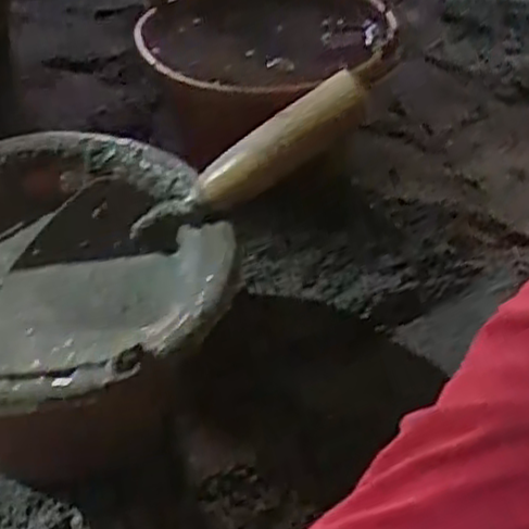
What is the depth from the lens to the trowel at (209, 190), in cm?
52.1
